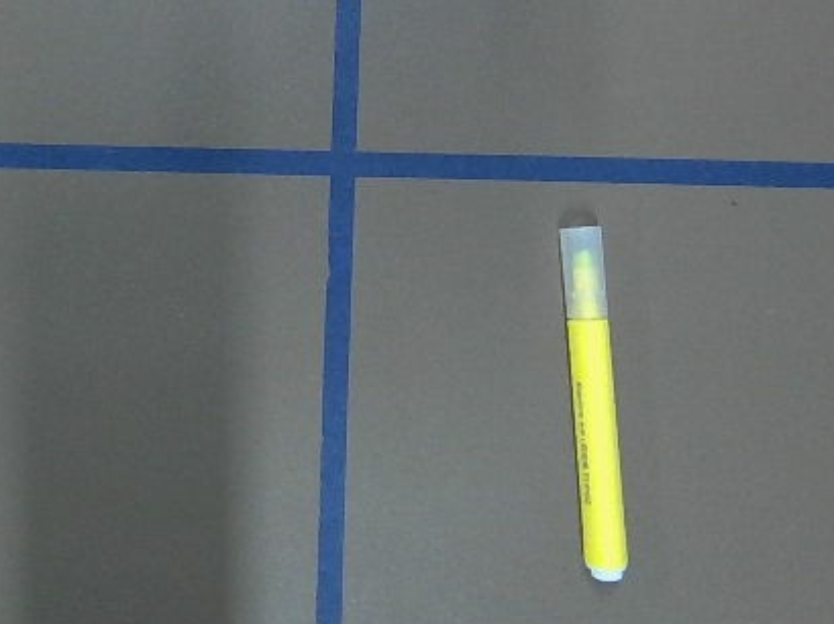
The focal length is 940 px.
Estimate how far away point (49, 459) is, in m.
0.377
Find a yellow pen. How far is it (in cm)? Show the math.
Pixel: (580, 243)
Edges: (579, 227), (607, 580)
Span in the image = sqrt((607 - 579)^2 + (580 - 227)^2) = 354 px
True span ≈ 13.3 cm
Depth = focal length * true span / span in the image = 940 * 13.3 / 354 = 35.3 cm
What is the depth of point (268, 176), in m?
0.378
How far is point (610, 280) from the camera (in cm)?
37.0
